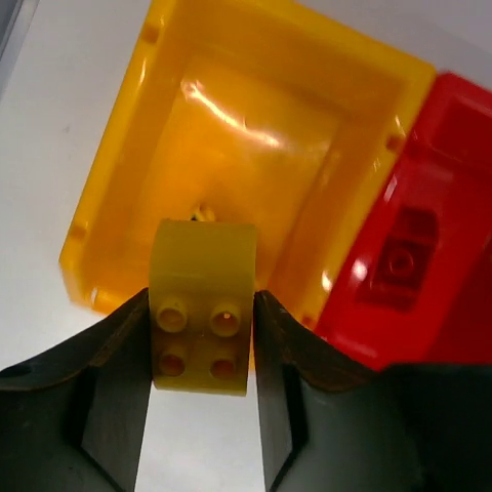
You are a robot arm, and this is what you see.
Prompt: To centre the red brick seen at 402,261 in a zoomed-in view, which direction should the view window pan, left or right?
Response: right

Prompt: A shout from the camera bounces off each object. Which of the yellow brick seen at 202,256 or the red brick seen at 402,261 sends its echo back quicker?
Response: the yellow brick

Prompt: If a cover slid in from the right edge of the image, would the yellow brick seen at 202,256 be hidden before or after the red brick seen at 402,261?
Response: after

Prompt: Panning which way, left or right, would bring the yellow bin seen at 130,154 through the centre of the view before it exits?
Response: left

